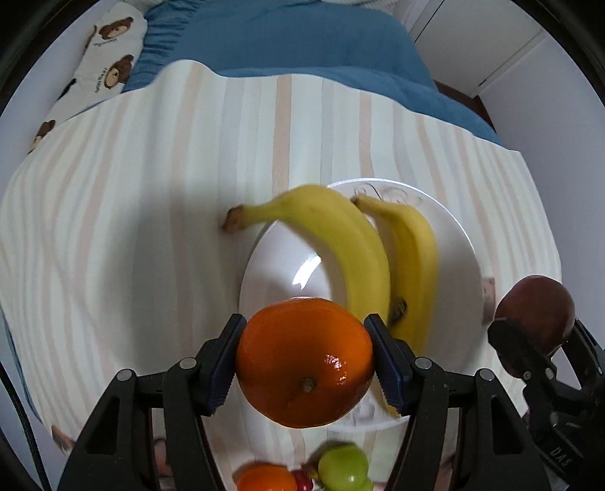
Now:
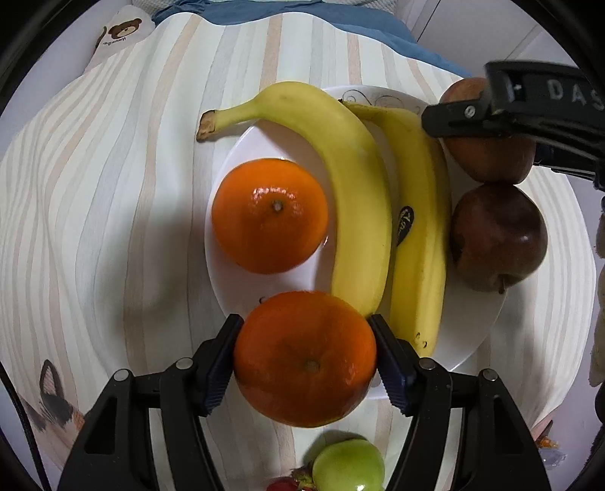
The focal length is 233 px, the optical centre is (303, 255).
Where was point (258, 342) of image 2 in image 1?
on the gripper
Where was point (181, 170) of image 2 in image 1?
[212, 264]
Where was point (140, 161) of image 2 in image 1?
[171, 255]
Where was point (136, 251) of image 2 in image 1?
[186, 336]
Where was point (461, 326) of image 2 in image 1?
hidden
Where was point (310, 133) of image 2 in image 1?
[326, 240]
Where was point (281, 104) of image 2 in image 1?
[302, 209]
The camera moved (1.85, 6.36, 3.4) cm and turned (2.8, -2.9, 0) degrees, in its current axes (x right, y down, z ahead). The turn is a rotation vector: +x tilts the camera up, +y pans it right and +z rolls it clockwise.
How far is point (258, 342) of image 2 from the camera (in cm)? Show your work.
In image 1: it moves with the camera, so can't triangulate
Depth: about 7.7 cm
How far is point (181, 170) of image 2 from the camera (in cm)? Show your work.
In image 1: (212, 264)
Lens distortion: too large to triangulate
Depth: about 11.7 cm
